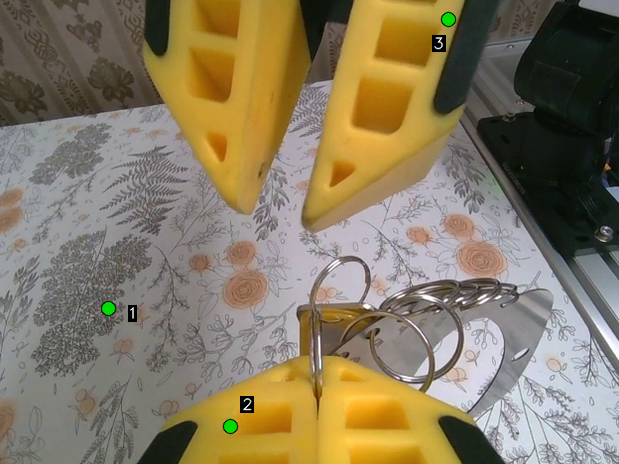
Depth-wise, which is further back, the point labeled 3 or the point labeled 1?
the point labeled 1
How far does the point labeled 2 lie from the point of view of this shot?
2.6 in
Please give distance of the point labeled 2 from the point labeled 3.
3.2 in
